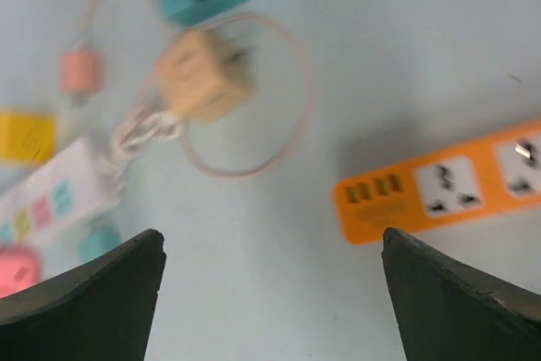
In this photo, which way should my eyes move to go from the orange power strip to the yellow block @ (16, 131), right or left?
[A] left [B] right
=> A
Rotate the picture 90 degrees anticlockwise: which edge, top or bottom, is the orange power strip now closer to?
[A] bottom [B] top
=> B
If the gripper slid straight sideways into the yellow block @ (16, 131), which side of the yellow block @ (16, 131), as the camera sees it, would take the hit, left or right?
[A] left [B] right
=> B
